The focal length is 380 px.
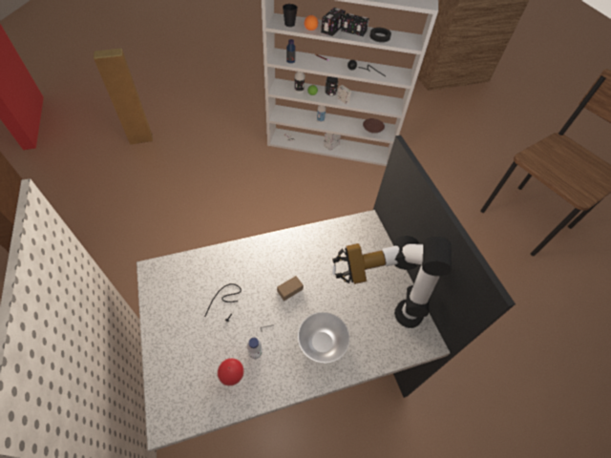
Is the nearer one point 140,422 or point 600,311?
point 140,422

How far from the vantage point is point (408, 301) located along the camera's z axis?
1184mm

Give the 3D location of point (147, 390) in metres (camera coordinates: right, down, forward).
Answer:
(-0.468, 0.479, 1.114)

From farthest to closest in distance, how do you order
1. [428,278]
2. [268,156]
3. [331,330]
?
1. [268,156]
2. [331,330]
3. [428,278]

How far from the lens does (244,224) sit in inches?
87.98

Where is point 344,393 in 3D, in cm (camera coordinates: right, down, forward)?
(17.5, 74.6, 170.4)

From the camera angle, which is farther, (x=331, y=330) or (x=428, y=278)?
(x=331, y=330)

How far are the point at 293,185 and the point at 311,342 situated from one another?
1.38 m

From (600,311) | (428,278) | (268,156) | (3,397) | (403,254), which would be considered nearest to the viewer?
(3,397)

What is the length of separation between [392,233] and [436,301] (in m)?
0.32

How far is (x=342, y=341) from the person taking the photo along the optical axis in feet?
3.96

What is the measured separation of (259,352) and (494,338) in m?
1.33

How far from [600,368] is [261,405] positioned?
5.691ft

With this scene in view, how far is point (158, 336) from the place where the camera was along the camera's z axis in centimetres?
121.1

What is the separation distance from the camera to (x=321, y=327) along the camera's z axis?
4.090ft

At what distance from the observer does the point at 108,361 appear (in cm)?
123.6

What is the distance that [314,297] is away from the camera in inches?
51.93

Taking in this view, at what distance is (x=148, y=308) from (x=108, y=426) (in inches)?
13.99

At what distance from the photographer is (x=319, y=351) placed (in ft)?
3.95

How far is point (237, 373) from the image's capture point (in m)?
1.09

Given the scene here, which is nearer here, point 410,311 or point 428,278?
point 428,278

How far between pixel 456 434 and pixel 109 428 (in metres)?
1.37

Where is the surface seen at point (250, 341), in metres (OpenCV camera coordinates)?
(-0.164, 0.335, 1.124)
